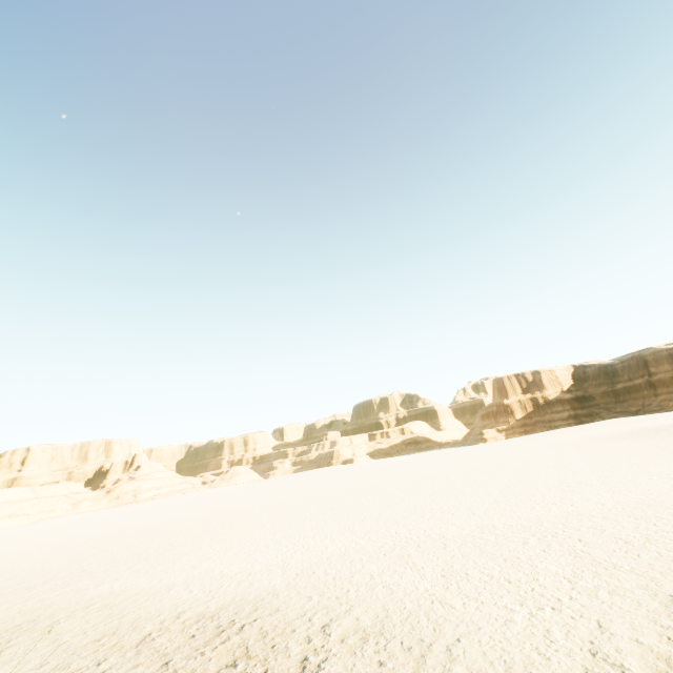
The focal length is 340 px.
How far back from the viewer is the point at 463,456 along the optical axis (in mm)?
45344

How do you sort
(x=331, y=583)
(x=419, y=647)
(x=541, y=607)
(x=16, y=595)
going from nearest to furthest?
(x=419, y=647) → (x=541, y=607) → (x=331, y=583) → (x=16, y=595)

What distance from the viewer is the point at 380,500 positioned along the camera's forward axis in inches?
733

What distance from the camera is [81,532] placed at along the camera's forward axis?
31141 millimetres

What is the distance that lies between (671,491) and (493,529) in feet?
18.5

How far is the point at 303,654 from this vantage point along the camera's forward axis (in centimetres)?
476

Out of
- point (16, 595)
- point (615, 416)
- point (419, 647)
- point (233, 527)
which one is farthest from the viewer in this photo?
point (615, 416)

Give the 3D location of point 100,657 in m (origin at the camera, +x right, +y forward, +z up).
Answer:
(-4.02, 5.73, -5.47)

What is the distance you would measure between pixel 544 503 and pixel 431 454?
65075mm

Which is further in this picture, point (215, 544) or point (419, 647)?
point (215, 544)

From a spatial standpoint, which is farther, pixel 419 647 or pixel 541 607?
pixel 541 607

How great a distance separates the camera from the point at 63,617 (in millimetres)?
8133

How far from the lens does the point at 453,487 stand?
18516mm

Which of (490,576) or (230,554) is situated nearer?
(490,576)

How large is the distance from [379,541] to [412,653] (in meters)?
6.12

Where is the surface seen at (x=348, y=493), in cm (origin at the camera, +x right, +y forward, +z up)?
(88, 2459, -1149)

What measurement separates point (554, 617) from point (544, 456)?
86.3 feet

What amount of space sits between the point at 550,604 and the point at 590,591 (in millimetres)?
729

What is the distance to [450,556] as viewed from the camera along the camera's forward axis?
7.68 m

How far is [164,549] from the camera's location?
14969 mm

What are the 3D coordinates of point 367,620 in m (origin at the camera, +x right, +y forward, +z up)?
(0.50, 5.40, -4.56)

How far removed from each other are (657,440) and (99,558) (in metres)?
35.4

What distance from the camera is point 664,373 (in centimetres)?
6900
